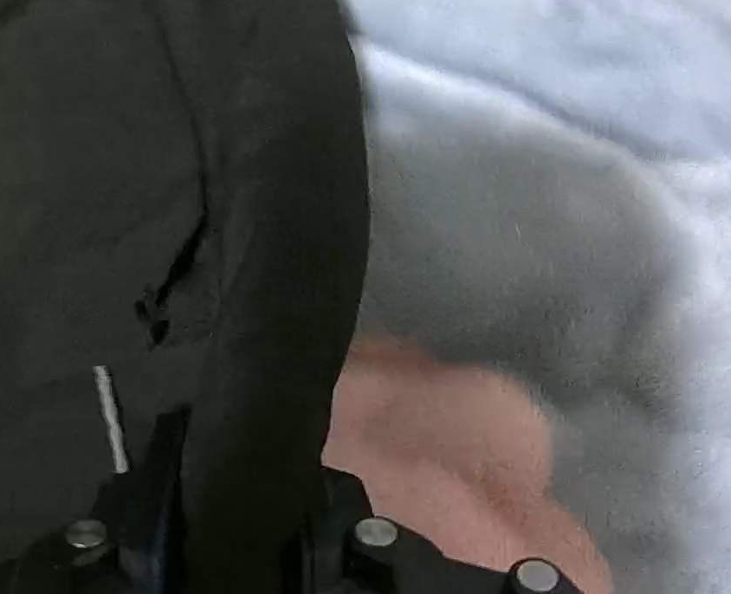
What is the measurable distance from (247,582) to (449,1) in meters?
0.133

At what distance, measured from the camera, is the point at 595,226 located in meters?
0.112

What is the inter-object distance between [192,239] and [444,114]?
0.066 m

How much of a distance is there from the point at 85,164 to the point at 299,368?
0.254 ft

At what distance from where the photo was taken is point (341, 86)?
108mm

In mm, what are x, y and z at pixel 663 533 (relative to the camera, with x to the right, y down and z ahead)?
(76, 54, 105)

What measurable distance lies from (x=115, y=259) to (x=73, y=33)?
6.9cm

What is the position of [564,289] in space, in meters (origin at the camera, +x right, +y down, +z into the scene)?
(0.045, -0.002, 0.113)

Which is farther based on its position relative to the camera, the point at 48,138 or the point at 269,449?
the point at 48,138

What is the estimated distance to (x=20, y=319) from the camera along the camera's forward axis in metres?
0.117

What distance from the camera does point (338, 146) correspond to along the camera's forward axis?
10.4 centimetres

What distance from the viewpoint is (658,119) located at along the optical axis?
4.46 inches

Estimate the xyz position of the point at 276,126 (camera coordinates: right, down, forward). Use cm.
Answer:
(-1.7, -3.4, 10.1)

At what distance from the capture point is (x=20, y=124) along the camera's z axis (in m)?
0.116

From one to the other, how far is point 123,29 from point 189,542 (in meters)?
0.126

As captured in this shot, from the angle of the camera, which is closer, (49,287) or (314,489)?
(314,489)

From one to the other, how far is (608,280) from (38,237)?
0.136 meters

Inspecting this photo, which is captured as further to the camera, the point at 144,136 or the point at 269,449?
the point at 144,136

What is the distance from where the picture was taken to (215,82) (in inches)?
4.29

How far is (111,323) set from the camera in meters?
0.118

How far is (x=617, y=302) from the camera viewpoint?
109 mm
